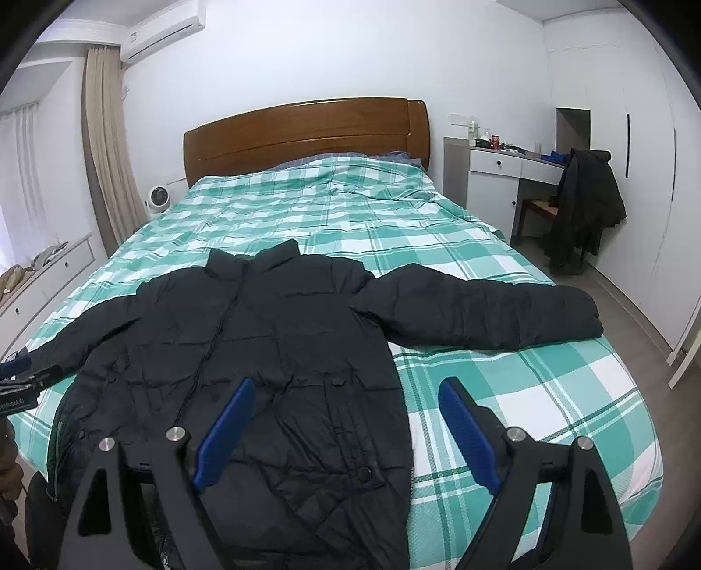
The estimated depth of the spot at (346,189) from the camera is 52.0 inches.
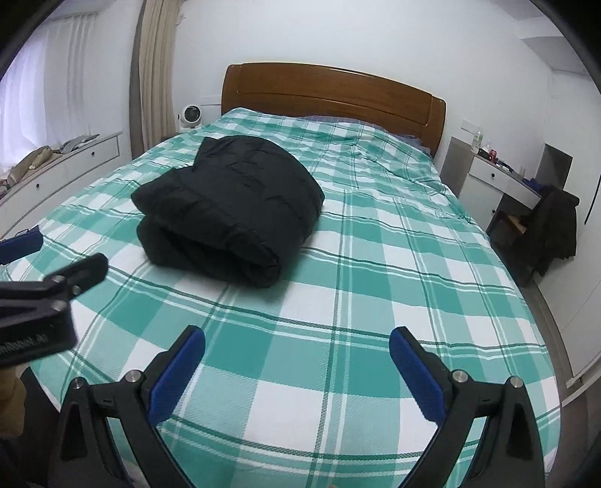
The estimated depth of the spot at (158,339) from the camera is 10.2 inches.
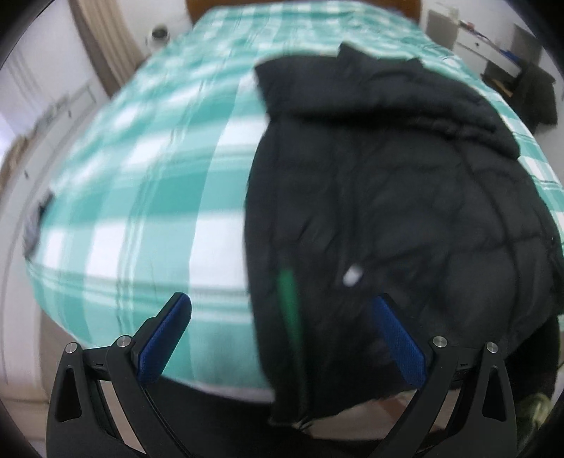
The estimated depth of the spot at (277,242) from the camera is 6.5 inches.
